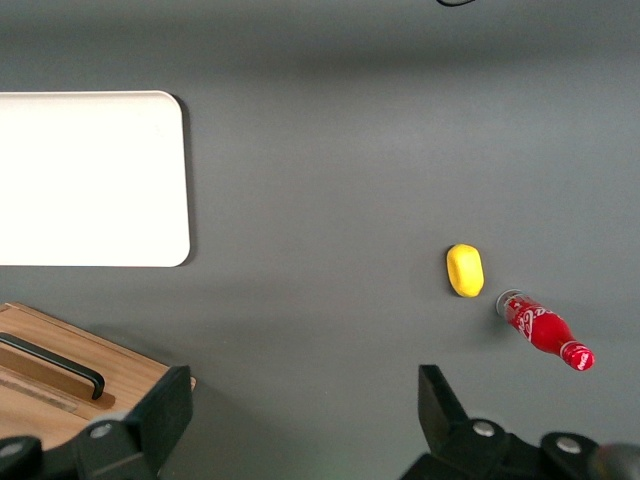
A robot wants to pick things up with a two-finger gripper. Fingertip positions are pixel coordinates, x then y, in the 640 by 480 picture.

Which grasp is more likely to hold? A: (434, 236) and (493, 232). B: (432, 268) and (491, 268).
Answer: B

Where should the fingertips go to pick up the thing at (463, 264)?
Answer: [[441, 272], [483, 265]]

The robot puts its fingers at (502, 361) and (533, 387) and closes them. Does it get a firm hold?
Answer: No

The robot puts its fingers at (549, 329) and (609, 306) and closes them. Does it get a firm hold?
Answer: No

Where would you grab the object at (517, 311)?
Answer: [[549, 369], [586, 327]]

